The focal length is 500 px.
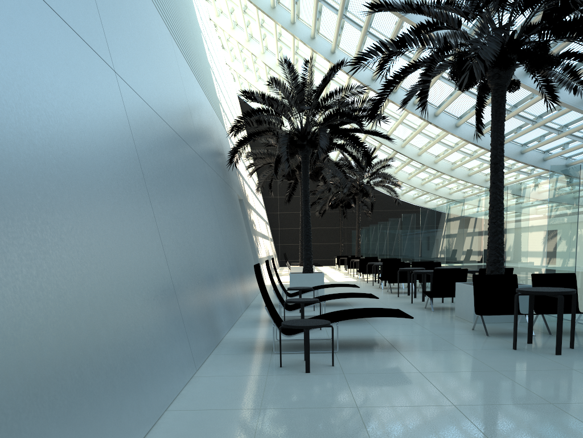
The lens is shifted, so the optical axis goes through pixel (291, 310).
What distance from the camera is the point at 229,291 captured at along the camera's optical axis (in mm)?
9505

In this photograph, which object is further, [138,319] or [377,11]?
[377,11]

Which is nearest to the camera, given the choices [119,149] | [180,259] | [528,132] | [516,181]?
[119,149]

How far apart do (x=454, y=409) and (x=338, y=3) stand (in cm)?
1670

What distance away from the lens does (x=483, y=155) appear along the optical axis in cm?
2312

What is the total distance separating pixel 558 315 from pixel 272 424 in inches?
160

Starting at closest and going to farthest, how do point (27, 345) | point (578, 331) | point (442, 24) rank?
point (27, 345) → point (578, 331) → point (442, 24)

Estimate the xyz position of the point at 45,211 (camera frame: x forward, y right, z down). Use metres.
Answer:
(2.93, -1.45, -0.59)

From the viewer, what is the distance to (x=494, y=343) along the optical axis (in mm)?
6818

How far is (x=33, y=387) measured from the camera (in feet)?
7.85

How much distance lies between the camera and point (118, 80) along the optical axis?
17.1ft

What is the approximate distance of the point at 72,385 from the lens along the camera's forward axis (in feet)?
9.06

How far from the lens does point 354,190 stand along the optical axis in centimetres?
2733

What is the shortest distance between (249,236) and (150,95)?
1186 cm

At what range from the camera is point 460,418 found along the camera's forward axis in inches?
152

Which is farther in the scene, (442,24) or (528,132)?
(528,132)

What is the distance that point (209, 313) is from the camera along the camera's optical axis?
23.0ft

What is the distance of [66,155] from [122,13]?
3784 mm

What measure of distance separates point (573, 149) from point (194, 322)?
1750cm

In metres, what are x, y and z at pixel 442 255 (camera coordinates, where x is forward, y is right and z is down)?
(16.13, 4.89, -1.83)

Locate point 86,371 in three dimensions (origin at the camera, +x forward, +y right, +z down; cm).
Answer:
(297, -122, 36)

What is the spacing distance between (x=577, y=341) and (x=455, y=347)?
1760 millimetres

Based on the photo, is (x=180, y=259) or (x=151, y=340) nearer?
(x=151, y=340)
